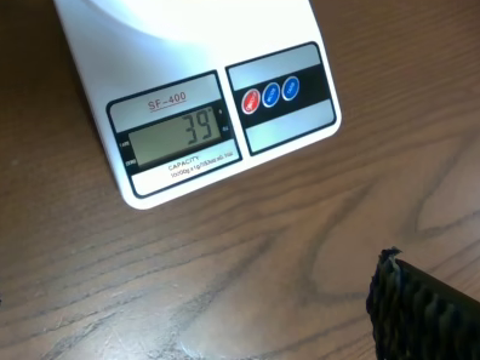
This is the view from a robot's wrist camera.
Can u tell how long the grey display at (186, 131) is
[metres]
0.050m
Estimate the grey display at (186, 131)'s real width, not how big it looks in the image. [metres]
0.018m
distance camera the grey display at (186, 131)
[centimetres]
22.2cm
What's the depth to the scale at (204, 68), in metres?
0.225m
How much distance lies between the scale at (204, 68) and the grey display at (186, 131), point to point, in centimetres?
3.8cm
